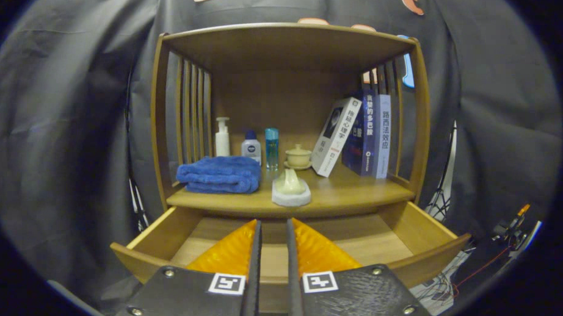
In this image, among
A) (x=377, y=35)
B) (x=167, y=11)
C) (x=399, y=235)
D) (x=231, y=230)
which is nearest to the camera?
(x=377, y=35)

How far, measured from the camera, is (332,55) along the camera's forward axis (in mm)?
445

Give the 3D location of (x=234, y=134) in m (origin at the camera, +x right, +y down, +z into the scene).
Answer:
(-0.163, -0.092, 0.671)

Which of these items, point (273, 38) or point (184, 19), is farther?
point (184, 19)

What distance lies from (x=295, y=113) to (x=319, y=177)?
273 mm

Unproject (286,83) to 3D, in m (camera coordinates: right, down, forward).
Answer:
(0.017, -0.289, 0.638)

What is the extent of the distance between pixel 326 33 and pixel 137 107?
2.355 ft

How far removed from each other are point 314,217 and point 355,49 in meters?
0.51

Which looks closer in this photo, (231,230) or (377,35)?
(377,35)

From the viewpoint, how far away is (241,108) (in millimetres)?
653

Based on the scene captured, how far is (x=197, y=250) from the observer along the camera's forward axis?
356mm

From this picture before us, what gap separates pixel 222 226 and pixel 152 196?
46.8 centimetres

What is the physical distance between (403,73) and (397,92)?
1.436ft

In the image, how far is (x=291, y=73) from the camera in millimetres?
629

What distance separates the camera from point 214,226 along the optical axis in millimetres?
464

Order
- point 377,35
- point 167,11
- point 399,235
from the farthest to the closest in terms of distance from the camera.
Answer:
1. point 167,11
2. point 399,235
3. point 377,35

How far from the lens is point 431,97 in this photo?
2.351 feet

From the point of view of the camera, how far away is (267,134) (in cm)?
58.3

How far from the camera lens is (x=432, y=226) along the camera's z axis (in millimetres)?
271

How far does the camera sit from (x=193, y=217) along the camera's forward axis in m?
0.44

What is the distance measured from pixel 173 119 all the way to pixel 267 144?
15.94 inches

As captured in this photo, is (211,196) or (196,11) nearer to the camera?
(211,196)

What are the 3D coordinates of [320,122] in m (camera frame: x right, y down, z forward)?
(0.137, -0.138, 0.672)
